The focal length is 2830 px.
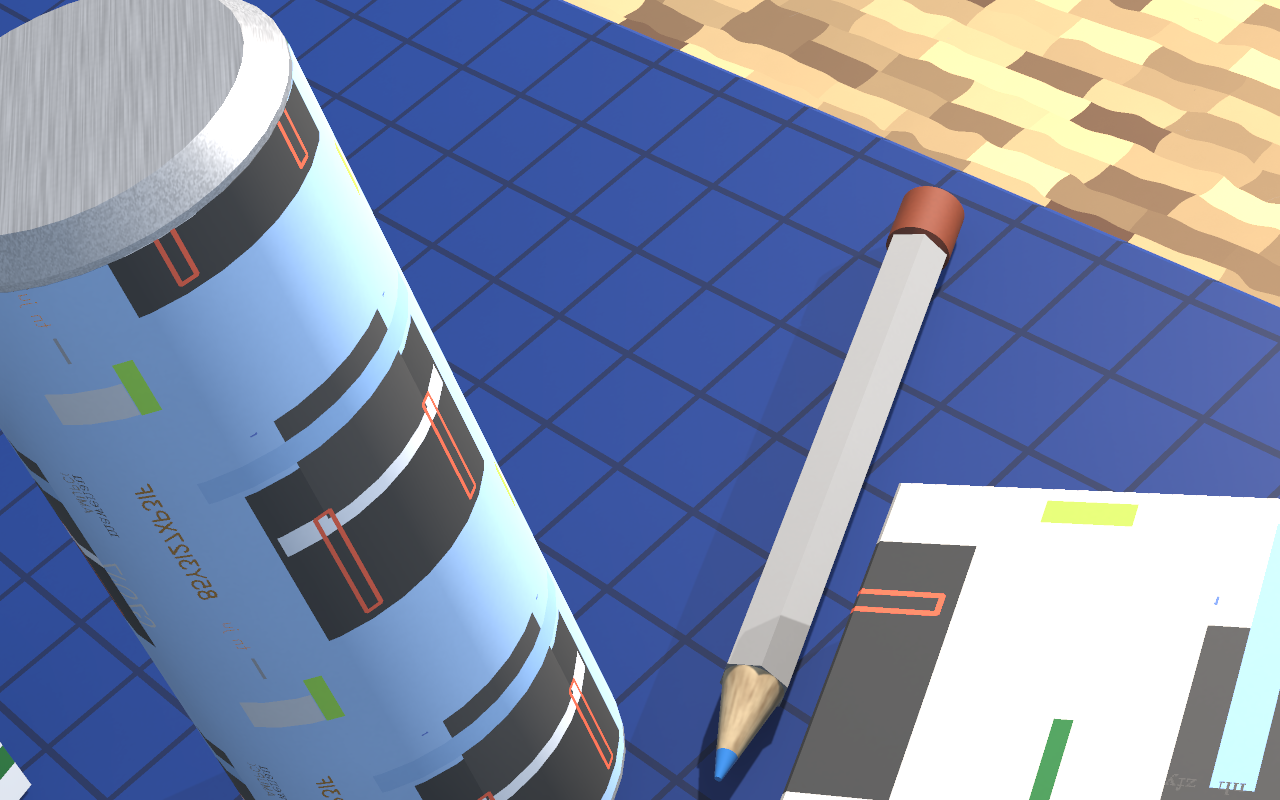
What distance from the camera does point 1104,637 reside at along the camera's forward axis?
1.209 feet

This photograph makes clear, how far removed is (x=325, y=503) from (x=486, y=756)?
52mm

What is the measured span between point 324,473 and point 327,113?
22.9 centimetres

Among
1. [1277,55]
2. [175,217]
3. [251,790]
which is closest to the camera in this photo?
[175,217]

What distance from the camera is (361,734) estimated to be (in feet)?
1.21

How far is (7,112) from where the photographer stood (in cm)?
33.4

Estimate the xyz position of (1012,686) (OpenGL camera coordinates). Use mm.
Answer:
(48, -37, -367)

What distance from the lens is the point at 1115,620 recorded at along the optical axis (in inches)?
14.56

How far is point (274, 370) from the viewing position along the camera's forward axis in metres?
0.33

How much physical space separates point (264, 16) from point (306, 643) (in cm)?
7.8

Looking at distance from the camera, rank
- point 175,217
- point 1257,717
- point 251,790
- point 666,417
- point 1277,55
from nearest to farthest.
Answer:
1. point 175,217
2. point 1257,717
3. point 251,790
4. point 666,417
5. point 1277,55

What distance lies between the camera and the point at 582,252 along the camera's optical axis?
0.50 meters

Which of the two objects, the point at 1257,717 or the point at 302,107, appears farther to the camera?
the point at 1257,717

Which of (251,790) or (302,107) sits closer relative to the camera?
(302,107)

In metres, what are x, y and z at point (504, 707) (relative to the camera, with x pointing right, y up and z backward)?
(-0.018, -0.041, -0.377)

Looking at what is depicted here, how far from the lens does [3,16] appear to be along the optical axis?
62.8 cm

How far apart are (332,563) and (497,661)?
0.113ft

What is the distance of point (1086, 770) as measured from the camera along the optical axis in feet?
1.16

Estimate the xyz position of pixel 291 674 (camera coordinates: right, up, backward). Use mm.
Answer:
(-44, -35, -359)

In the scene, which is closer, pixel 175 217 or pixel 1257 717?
pixel 175 217

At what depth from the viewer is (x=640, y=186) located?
51.1 cm

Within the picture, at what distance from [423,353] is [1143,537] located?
10.0 cm

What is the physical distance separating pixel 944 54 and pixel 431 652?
1.30 metres
